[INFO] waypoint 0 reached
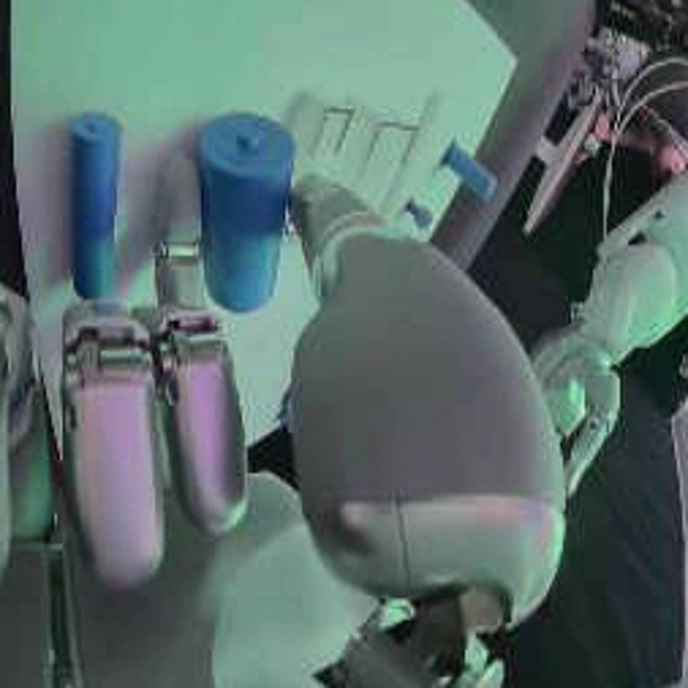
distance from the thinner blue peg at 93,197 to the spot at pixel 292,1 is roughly 8.9 cm
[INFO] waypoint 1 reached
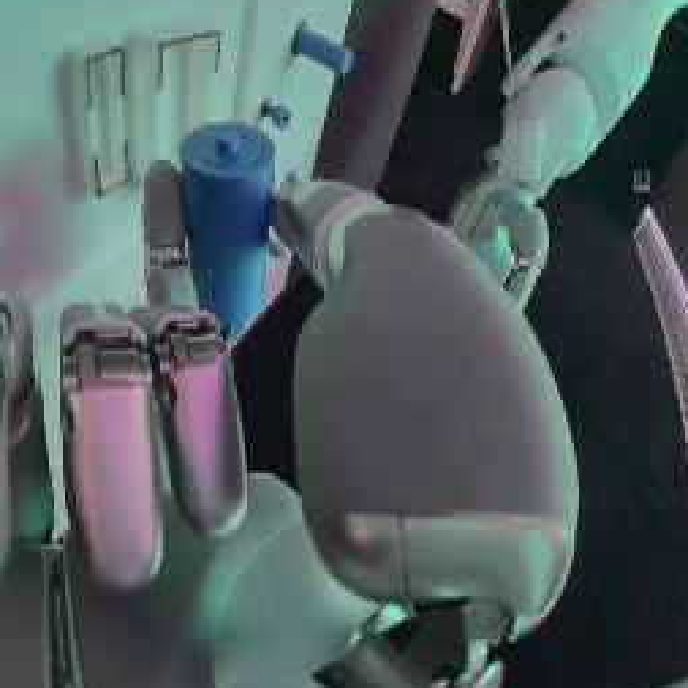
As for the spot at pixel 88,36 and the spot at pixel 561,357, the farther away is the spot at pixel 561,357.
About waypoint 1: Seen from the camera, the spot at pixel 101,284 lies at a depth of 17.7 cm.
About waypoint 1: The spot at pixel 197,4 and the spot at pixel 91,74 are 7.0 cm apart.
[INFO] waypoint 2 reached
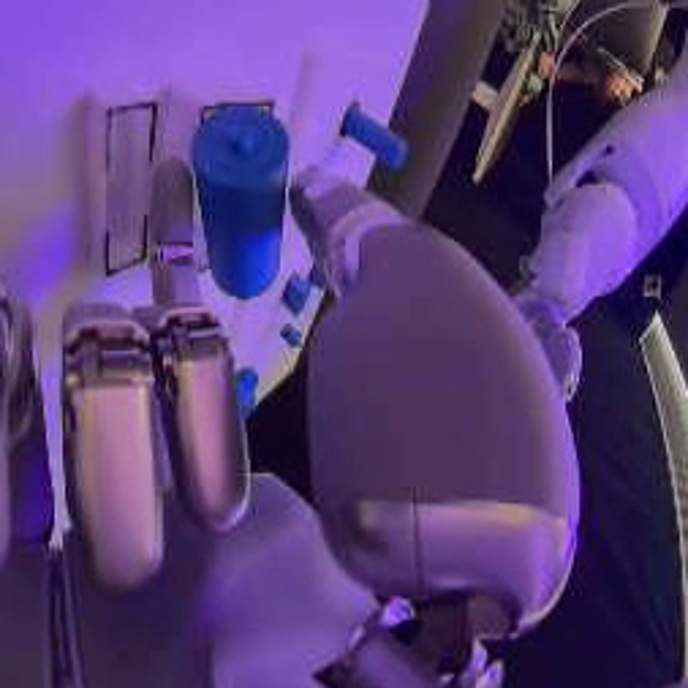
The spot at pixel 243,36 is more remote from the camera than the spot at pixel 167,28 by 3.1 cm.
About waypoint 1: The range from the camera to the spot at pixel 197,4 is 13.8 cm.
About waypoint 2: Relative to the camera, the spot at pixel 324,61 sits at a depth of 18.1 cm.
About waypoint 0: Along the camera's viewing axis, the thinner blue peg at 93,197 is 7.9 cm out.
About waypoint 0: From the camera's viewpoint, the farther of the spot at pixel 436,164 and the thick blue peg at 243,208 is the spot at pixel 436,164.
